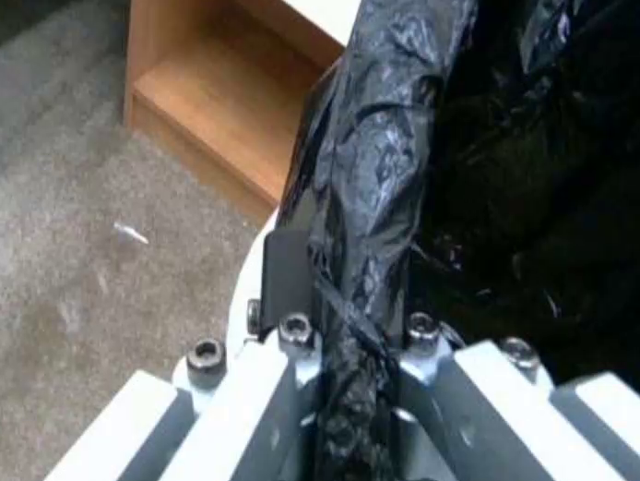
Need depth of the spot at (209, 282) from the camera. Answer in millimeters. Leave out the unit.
613
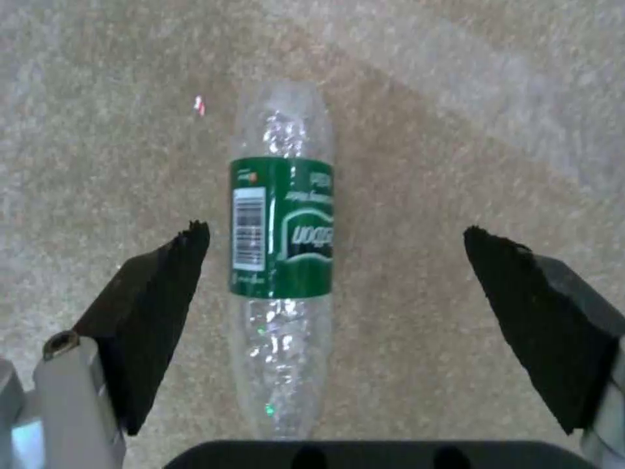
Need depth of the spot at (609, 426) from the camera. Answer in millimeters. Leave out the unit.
70
